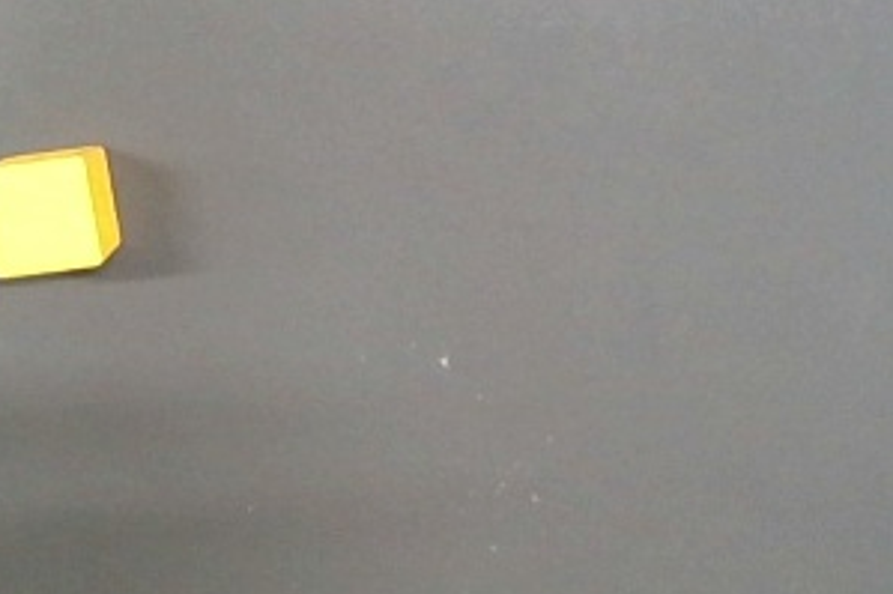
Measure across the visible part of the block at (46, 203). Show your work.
Real size ≈ 5.4 cm
Opposite edges: (38, 152), (58, 273)
Size in pixels = √((58 - 38)² + (273 - 152)²) = 123 px
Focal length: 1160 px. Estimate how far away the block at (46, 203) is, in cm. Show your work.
Depth = focal length · real size / size in pixels = 1160 · 5.4 / 123 = 50.9 cm
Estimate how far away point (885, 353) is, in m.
0.566
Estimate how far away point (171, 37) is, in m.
0.543
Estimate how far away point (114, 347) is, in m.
0.577
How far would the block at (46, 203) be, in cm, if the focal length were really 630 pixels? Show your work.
Depth = focal length · real size / size in pixels = 630 · 5.4 / 123 = 27.7 cm
